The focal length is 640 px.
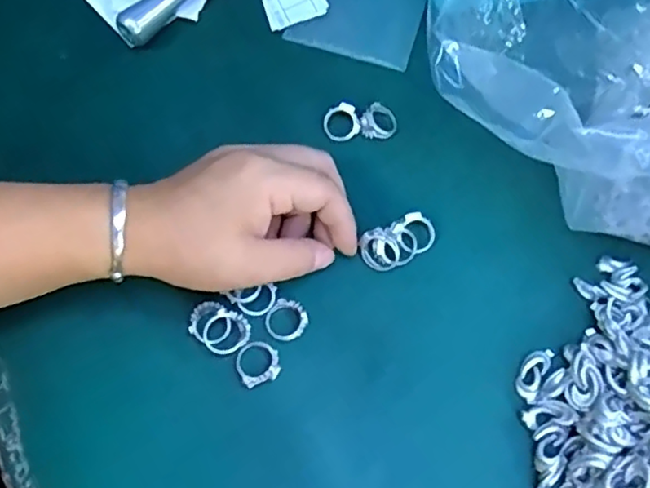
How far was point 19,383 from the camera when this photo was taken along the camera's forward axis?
32.9 cm

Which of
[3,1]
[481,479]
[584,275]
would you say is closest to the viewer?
[481,479]

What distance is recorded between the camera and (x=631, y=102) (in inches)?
13.13

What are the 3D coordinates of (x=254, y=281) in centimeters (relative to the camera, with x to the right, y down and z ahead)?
(-3.6, 1.9, 32.3)

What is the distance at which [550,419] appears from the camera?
327 millimetres

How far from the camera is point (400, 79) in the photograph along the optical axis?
39.7 cm

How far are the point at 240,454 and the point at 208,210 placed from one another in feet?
0.40

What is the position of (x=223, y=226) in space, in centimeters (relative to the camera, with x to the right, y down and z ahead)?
(-4.8, -0.8, 30.4)

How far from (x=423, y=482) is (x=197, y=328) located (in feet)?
0.45

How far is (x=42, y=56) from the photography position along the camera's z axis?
0.41 meters

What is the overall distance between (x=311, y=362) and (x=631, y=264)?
185 millimetres

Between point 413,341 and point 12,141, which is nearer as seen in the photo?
point 413,341

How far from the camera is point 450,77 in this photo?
0.845 feet

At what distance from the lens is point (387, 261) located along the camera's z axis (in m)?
0.35

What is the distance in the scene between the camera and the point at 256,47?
403mm

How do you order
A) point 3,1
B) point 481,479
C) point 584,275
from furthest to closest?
1. point 3,1
2. point 584,275
3. point 481,479

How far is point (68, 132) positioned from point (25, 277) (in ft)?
0.48

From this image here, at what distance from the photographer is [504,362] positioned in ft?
1.12

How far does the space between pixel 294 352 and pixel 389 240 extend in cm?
7.9

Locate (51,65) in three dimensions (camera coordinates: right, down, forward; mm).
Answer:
(-176, -115, 408)

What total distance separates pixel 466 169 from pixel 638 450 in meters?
0.17

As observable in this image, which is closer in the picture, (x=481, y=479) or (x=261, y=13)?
(x=481, y=479)
